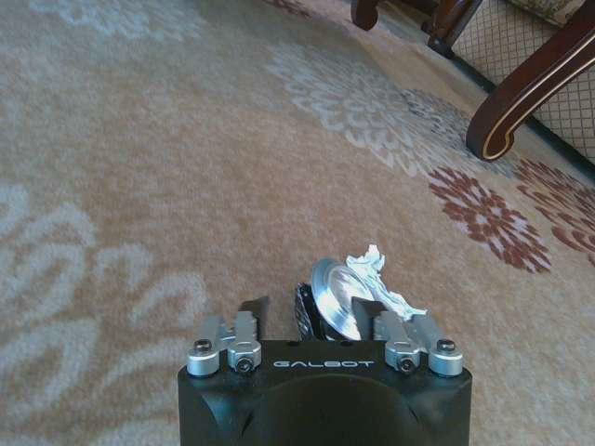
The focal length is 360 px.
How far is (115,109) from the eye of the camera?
24.6cm

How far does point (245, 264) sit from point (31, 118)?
15.3cm

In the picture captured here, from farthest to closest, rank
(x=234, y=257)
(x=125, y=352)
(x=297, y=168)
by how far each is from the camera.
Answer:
(x=297, y=168) > (x=234, y=257) > (x=125, y=352)

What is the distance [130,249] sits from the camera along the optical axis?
18.1 centimetres

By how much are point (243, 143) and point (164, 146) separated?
62 mm

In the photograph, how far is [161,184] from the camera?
218 mm

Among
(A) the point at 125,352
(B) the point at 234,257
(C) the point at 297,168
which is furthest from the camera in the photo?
(C) the point at 297,168

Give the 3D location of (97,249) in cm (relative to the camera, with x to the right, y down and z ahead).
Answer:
(-9.4, 1.2, 17.4)

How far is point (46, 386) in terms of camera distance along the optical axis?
0.13 metres

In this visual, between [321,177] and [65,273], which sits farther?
[321,177]

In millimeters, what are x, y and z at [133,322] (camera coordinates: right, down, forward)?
(-70, 43, 158)

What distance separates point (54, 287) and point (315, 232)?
0.15 meters

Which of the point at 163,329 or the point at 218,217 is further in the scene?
the point at 218,217

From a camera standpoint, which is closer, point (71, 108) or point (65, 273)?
point (65, 273)

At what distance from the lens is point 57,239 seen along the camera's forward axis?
169 mm

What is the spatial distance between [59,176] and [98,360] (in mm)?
106

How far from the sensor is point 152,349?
0.15 meters

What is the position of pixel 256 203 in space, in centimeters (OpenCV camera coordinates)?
(-2.4, -1.4, 24.1)

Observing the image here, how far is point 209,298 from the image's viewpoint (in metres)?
0.18

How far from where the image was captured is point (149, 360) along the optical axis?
150 millimetres

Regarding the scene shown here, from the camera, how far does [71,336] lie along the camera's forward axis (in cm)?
14.4

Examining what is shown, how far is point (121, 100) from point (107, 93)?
1.1 cm

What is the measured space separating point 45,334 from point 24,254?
0.134 feet
